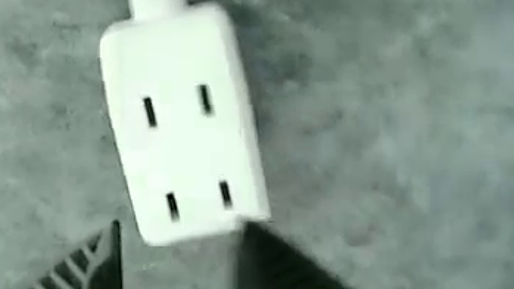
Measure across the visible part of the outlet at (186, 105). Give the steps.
Physical span ≈ 2.9 cm
Edge pixels: (110, 123), (248, 92)
Apparent span = sqrt((248 - 110)^2 + (123 - 92)^2) = 141 px
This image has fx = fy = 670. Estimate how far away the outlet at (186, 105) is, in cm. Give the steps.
Distance = focal length * physical span / apparent span = 670 * 2.9 / 141 = 13.8 cm
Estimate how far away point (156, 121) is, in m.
0.137
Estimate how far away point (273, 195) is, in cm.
16.4
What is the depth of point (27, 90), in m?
0.155
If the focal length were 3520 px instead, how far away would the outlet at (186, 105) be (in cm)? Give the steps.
Distance = focal length * physical span / apparent span = 3520 * 2.9 / 141 = 72.4 cm
